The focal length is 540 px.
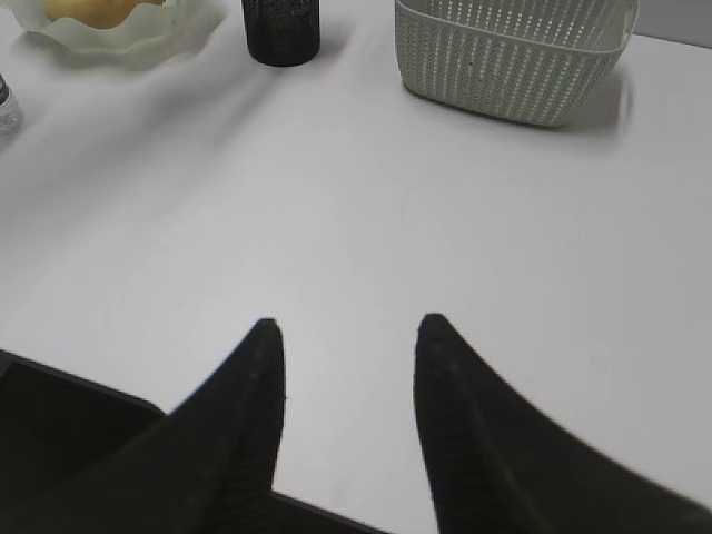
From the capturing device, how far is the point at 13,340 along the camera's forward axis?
35.7 centimetres

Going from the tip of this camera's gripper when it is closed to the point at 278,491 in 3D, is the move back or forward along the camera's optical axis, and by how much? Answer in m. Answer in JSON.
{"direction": "forward", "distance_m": 0.184}

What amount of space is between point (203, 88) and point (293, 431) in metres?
0.345

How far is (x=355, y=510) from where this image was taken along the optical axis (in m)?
0.300

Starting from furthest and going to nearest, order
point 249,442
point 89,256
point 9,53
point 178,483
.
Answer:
point 9,53 > point 89,256 > point 249,442 > point 178,483

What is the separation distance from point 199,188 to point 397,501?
278 millimetres

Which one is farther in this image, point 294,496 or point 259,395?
point 294,496

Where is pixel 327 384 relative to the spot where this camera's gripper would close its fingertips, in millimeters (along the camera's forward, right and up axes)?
(222, -18, -61)

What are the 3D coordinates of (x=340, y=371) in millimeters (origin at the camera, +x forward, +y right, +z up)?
(349, -11, -79)

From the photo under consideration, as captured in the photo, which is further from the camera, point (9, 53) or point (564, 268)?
point (9, 53)

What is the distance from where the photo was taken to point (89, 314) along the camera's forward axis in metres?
0.371

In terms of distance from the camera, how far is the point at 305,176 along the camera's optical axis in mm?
454

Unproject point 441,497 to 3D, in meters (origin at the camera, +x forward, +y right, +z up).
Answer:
(0.100, 0.015, -0.046)

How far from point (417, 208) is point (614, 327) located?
16.5 cm

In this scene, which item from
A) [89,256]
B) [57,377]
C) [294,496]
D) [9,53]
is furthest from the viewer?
[9,53]

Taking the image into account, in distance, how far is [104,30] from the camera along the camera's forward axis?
53.7 centimetres

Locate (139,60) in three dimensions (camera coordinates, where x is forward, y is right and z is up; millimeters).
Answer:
(547, -217, 185)

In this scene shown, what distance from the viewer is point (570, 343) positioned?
1.197 feet

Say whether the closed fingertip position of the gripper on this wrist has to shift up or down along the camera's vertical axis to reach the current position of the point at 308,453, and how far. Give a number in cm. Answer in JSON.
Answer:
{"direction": "down", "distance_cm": 9.4}

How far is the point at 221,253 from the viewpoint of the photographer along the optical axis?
404 mm

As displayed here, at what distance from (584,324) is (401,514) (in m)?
0.177

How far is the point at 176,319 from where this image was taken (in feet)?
1.210

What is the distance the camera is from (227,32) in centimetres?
58.0

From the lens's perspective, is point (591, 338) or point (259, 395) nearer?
point (259, 395)

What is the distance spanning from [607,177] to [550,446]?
0.439m

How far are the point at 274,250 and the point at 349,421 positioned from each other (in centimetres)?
14.0

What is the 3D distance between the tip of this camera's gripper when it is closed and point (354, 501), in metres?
0.215
